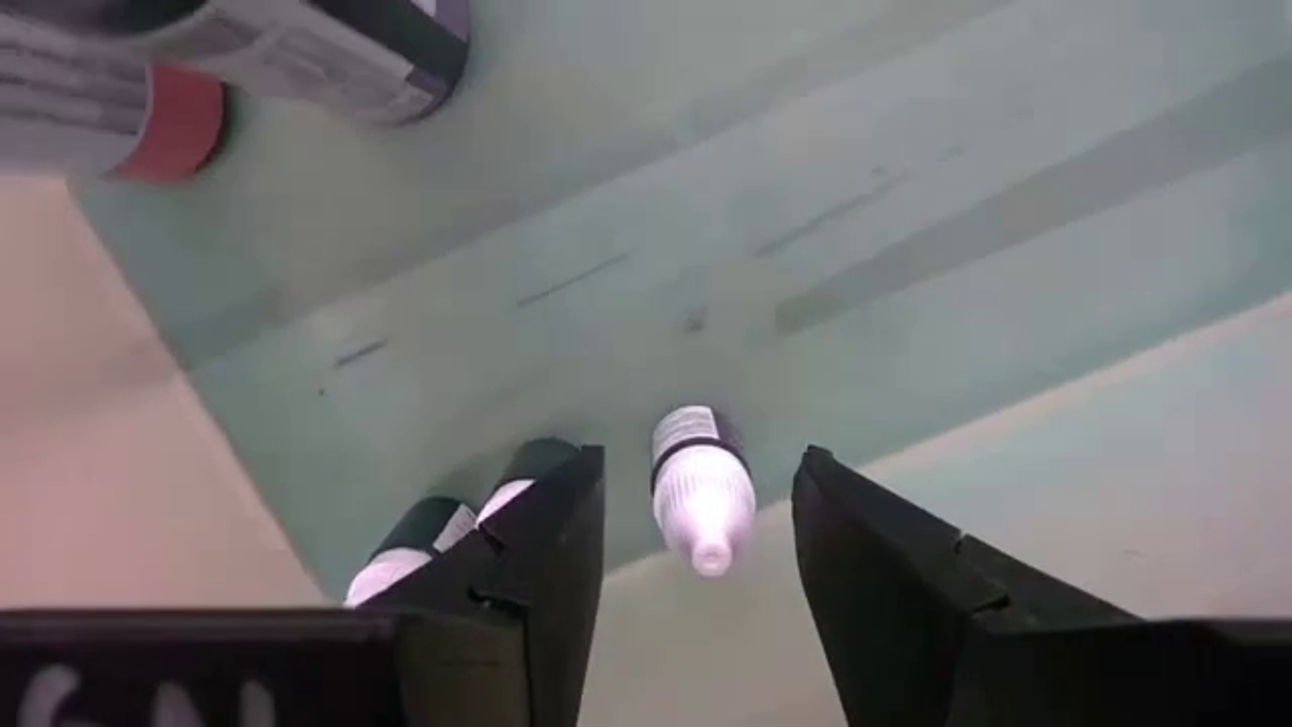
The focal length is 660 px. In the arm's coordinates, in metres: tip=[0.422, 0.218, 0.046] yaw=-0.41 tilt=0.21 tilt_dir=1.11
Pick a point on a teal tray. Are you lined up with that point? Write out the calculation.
Teal tray: pixel (848, 184)
Where the gripper would land: (711, 482)
Error right in the picture ≈ 0.030 m
Error up in the picture ≈ 0.052 m
Picture right, in the arm's axes = (cos(yaw), sin(yaw)) = (cos(-0.41), sin(-0.41)) = (0.917, -0.399)
Picture up, in the arm's axes = (-sin(yaw), cos(yaw)) = (0.399, 0.917)
Move = error right × picture right + error up × picture up = 0.030 × (0.917, -0.399) + 0.052 × (0.399, 0.917) = (0.048, 0.036) m
Target = tip + move = (0.422, 0.218) + (0.048, 0.036) = (0.470, 0.254) m
Length of the move = √(0.048² + 0.036²) = 0.060 m
Lined up (within 0.02 m)? 0.060 ≥ 0.02, so no
